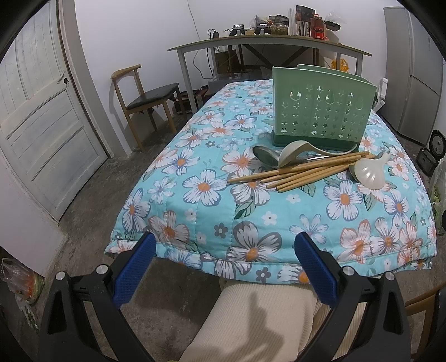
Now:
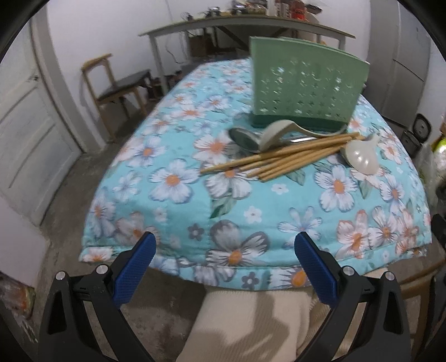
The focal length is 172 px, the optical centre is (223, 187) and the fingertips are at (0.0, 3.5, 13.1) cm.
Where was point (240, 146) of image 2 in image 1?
[262, 161]
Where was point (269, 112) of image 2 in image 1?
[288, 133]
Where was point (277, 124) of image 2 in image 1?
[294, 144]
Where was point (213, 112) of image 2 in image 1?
[240, 130]
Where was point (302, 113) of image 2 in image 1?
[317, 134]
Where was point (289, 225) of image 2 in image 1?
[299, 229]
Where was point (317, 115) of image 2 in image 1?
[330, 136]
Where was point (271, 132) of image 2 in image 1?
[288, 151]
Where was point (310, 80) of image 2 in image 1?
[323, 104]
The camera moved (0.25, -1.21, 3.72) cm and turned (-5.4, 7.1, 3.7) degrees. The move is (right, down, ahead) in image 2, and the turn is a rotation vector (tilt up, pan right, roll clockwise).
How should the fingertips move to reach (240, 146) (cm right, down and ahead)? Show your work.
Match in image 1: (262, 161)
Lens distortion: small
With the camera's turn undone = (262, 161) rotated by (5.4, -7.1, -3.7) degrees = (238, 143)
Parallax in y = 143 - 146 = -3 px, too small to triangulate
Estimated depth ≈ 20.2 cm
Right of the camera ≈ 2.1 cm
Down from the camera ≈ -5.0 cm
From the fingertips = (right, down, depth) - fingertips = (2.1, -5.0, 20.2) - (0.0, 3.5, 13.1) = (2.1, -8.5, 7.1) cm
Between the fingers? no
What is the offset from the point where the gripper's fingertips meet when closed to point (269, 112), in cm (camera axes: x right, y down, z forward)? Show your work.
Match in image 1: (288, 133)
Lens distortion: small
With the camera's turn undone = (288, 133) rotated by (5.4, -7.1, -3.7) degrees = (262, 114)
Parallax in x = 262 - 269 = -7 px, too small to triangulate
Estimated depth ≈ 23.7 cm
Right of the camera ≈ 7.1 cm
Down from the camera ≈ -11.4 cm
From the fingertips = (right, down, depth) - fingertips = (7.1, -11.4, 23.7) - (0.0, 3.5, 13.1) = (7.1, -14.9, 10.6) cm
Between the fingers? no
